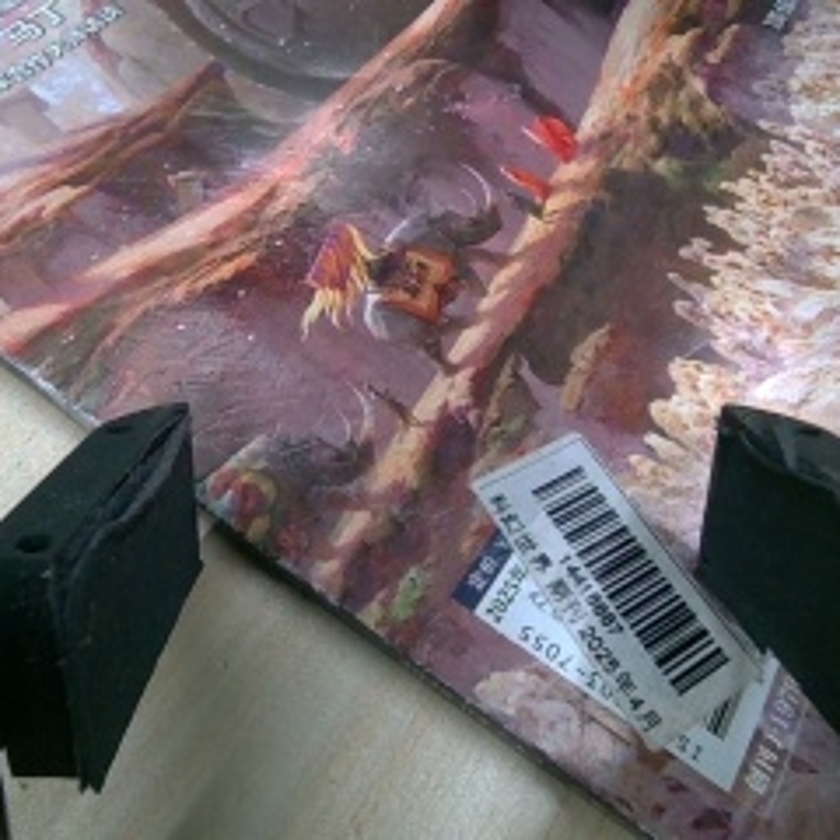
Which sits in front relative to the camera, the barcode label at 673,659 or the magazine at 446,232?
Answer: The barcode label.
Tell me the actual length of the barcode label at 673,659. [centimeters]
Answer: 3.9 cm.
